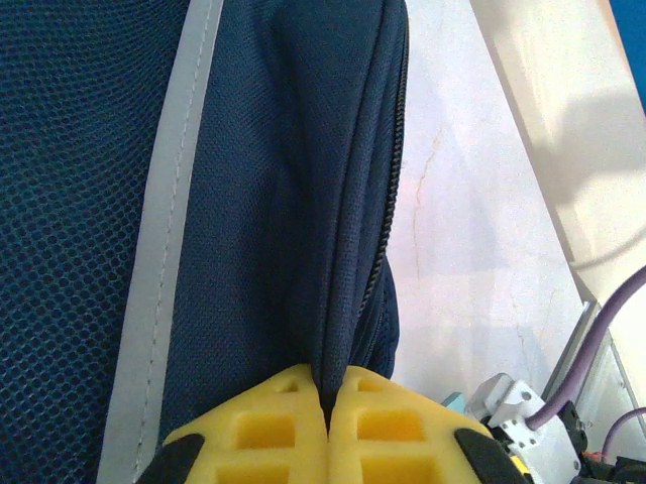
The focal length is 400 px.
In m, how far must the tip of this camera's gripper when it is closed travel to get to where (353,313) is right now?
0.03

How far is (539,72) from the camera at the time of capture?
551mm

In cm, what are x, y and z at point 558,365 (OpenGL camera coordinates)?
(30.5, -16.1, -51.0)

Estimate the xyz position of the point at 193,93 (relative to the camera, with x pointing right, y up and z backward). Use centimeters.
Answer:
(-3.2, 3.7, -9.8)

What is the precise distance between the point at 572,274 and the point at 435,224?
15.77 inches

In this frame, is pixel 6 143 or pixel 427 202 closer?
pixel 6 143

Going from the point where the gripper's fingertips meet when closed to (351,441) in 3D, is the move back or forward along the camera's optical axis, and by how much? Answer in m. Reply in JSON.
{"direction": "back", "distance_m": 0.033}

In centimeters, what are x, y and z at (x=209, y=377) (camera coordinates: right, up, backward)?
(-2.5, -3.0, -8.7)

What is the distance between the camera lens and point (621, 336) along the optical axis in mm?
640

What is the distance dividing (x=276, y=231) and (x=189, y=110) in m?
0.04

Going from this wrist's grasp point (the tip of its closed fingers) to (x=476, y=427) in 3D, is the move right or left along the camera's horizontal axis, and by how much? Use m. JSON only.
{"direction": "right", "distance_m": 0.024}

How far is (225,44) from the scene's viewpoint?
0.10m

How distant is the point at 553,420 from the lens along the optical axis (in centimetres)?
27.0

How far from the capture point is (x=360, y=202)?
0.267ft

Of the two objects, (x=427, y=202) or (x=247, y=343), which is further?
(x=427, y=202)

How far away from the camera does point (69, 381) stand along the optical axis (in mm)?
77

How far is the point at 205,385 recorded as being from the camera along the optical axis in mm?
87

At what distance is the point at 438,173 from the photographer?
15.95 inches

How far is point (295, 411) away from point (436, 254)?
0.33 metres

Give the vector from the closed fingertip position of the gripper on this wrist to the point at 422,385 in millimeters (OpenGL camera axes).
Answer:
(83, -88, -244)

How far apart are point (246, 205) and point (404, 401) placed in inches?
2.27

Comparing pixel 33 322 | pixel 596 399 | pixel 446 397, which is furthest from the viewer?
pixel 596 399

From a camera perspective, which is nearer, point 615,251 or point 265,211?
point 265,211

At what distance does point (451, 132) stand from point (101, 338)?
424 mm

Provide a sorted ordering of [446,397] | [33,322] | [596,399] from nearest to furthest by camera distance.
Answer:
[33,322]
[446,397]
[596,399]

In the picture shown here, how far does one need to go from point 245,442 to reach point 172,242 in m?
0.04

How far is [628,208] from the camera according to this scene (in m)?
0.56
